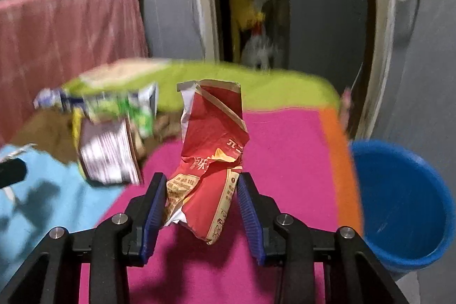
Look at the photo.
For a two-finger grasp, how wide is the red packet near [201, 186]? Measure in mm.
Approximately 35 mm.

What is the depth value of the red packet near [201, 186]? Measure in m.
Approximately 0.10 m.

